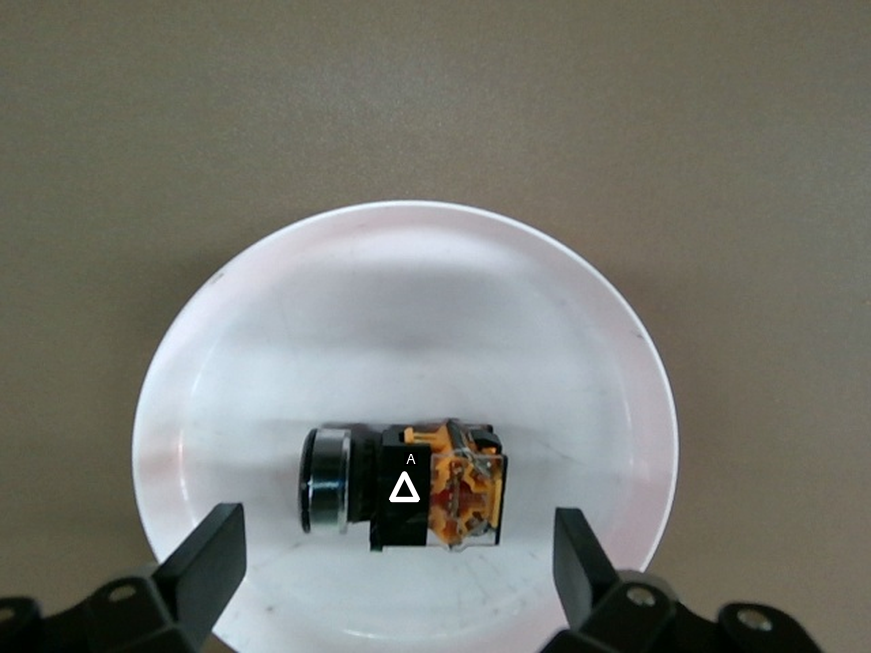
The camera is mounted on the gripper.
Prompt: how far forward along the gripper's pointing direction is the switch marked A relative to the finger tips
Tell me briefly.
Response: About 0.7 centimeters.

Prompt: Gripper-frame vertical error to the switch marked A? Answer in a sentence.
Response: Jog 0.8 centimeters up.

